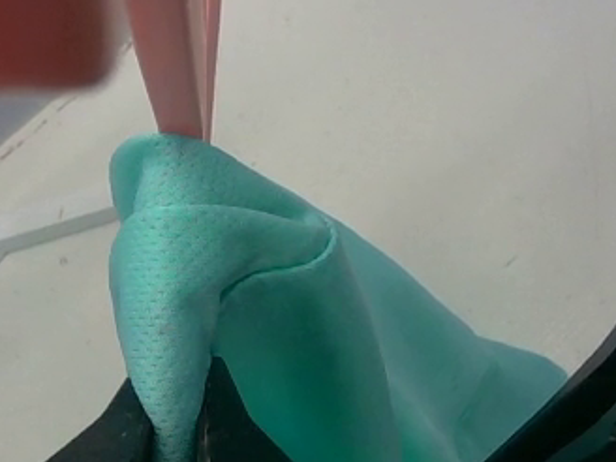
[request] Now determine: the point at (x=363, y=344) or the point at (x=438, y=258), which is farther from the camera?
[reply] The point at (x=438, y=258), I'd say.
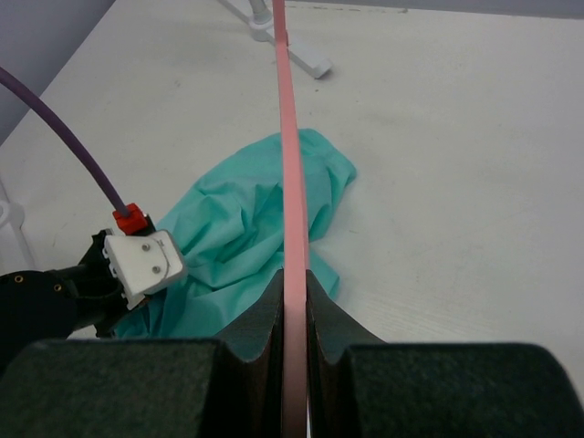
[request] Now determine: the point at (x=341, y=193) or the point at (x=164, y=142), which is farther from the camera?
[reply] The point at (x=164, y=142), I'd say.
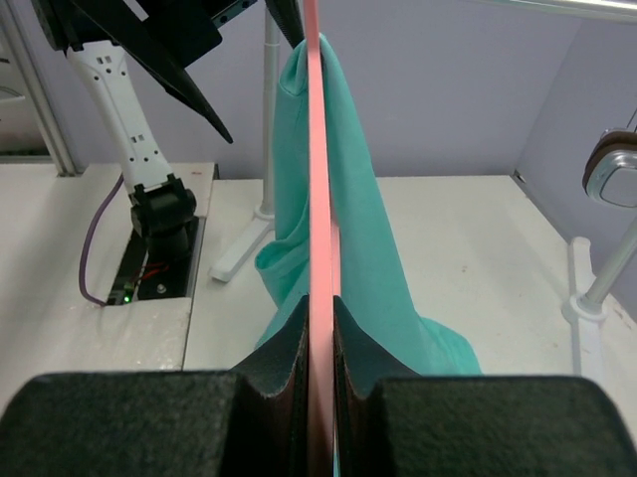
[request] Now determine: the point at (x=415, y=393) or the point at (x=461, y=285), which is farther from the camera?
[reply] The point at (x=461, y=285), I'd say.
